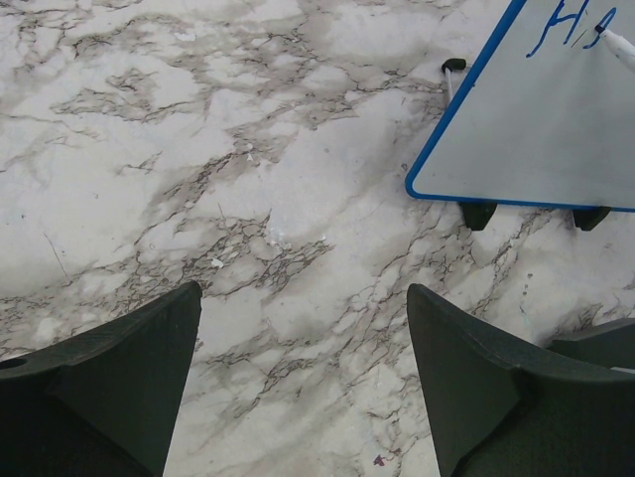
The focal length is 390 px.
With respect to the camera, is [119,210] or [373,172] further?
[373,172]

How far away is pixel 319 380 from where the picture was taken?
0.295m

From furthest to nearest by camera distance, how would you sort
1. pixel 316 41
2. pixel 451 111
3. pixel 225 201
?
pixel 316 41 → pixel 225 201 → pixel 451 111

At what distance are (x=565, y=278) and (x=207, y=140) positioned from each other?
0.369 m

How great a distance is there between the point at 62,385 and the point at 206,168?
0.789 ft

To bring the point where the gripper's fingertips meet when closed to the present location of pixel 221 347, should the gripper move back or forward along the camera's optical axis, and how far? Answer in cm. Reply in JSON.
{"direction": "forward", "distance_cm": 12.6}

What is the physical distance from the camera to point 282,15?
0.336 m

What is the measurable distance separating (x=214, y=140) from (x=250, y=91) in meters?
0.053

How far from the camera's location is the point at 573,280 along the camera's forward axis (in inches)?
15.69

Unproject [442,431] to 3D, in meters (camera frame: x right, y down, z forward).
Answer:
(0.034, 0.053, 0.108)

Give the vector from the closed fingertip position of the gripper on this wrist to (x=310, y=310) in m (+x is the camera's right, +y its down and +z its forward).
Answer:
(-0.002, 0.033, 0.152)

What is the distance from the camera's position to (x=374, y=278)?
32.4cm

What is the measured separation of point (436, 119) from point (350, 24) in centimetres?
11.9

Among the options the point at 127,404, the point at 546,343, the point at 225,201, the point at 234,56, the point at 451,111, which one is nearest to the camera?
the point at 127,404

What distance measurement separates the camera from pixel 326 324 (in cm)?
30.4

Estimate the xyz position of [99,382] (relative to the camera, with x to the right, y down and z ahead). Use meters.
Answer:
(-0.047, 0.029, 0.081)

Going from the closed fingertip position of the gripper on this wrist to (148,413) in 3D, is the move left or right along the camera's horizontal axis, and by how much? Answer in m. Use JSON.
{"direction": "left", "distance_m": 0.040}

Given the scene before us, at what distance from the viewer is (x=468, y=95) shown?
0.244 meters

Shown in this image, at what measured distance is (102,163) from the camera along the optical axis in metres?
0.269

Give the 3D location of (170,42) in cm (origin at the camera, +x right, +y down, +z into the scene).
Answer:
(-11.7, -15.6, 29.9)

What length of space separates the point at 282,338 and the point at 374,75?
24.8 cm

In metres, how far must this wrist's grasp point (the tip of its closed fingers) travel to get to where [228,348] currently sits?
0.151

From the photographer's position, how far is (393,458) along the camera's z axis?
0.304 metres

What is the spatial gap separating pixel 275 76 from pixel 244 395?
25.2cm

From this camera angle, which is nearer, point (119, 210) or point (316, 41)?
point (119, 210)

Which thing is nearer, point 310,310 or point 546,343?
point 310,310

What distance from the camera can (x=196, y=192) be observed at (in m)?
0.287
